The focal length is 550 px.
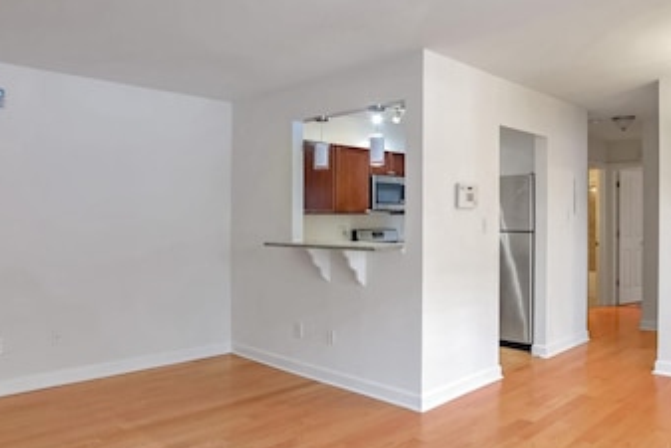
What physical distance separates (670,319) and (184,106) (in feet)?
15.2

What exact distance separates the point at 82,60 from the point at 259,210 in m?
1.83

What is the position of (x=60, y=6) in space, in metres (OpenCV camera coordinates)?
(-1.48, -1.17, 3.15)

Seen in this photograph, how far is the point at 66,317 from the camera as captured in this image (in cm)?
450

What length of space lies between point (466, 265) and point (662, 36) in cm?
193

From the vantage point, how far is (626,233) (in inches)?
318

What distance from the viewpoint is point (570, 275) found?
546cm

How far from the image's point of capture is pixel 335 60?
397cm

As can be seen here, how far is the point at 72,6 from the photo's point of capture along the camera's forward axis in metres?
3.14

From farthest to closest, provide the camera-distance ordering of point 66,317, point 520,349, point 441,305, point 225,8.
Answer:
point 520,349
point 66,317
point 441,305
point 225,8

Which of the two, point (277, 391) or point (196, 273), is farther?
point (196, 273)

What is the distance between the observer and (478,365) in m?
4.13

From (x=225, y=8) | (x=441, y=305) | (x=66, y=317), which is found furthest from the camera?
(x=66, y=317)

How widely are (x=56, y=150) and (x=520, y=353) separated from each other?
176 inches

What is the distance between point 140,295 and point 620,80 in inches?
176

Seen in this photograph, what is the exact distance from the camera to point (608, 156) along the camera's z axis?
26.1ft

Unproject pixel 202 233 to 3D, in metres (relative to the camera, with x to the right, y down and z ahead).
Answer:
(-1.27, 0.11, 5.31)

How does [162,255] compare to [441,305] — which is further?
[162,255]

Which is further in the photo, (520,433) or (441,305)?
(441,305)

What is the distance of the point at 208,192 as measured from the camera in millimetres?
5356

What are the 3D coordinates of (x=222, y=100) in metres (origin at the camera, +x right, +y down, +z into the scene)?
(-1.08, -1.17, 5.43)

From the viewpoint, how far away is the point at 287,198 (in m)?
4.83

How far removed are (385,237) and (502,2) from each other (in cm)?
396
